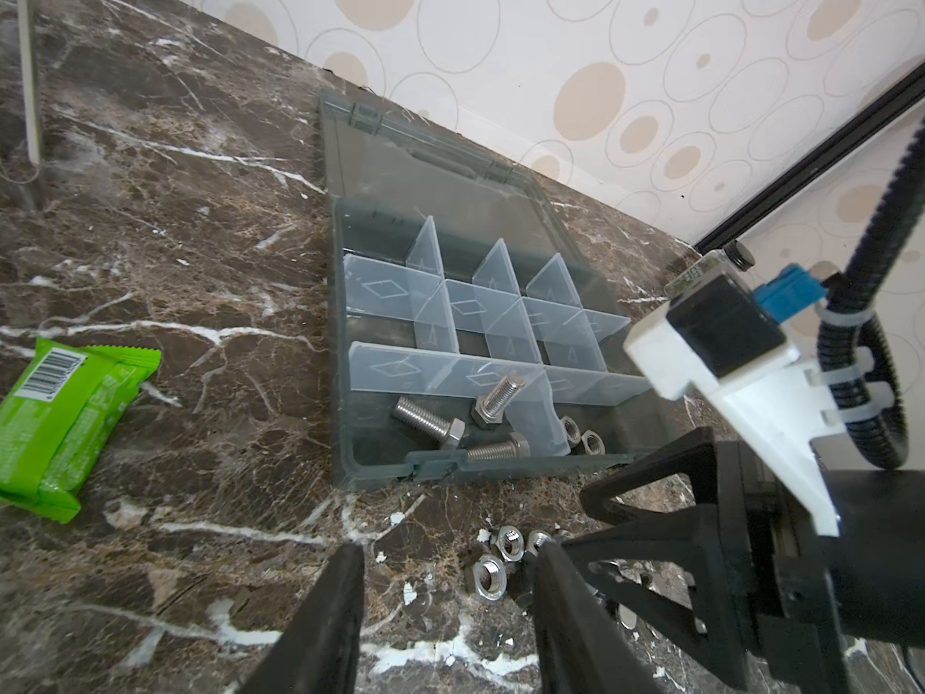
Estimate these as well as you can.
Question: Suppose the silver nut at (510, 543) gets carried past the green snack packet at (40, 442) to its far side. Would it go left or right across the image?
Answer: Left.

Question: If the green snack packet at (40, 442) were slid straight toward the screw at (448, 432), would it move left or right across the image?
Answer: Right.

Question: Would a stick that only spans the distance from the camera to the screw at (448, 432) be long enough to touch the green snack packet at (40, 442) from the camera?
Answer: Yes.

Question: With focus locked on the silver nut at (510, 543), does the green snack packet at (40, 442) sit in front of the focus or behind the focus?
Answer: In front of the focus.

